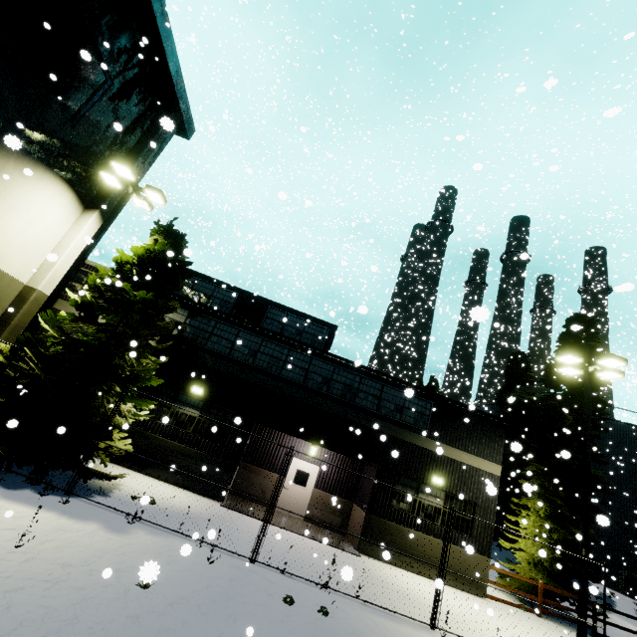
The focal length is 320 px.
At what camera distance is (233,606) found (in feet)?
21.0

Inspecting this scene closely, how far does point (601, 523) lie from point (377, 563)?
469 inches

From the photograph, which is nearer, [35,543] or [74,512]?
[35,543]

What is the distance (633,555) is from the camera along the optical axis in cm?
2266

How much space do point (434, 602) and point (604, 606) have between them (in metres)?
5.36

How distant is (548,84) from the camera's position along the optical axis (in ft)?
15.7

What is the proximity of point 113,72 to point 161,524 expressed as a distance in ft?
51.2

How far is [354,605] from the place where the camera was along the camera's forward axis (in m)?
8.48

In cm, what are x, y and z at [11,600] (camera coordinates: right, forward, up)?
(-438, 455, -403)

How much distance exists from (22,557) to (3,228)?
9.69 metres

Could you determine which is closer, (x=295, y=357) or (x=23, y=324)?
(x=23, y=324)

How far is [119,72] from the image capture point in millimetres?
12031

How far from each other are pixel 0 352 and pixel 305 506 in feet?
45.5

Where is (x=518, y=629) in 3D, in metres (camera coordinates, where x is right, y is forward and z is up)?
(7.18, 11.45, -11.18)

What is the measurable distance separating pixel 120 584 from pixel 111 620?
39.8 inches

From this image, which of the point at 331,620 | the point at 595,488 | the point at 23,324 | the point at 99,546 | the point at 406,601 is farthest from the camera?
the point at 595,488

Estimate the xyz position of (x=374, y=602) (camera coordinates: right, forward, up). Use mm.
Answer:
(1614, 9141, -8155)

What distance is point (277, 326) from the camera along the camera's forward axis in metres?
19.5

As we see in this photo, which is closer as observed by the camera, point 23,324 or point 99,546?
point 99,546

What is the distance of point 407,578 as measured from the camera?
494 inches

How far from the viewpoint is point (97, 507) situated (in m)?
8.59

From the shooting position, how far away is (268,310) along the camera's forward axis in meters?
19.6

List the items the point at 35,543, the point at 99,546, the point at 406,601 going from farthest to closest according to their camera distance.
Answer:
1. the point at 406,601
2. the point at 99,546
3. the point at 35,543
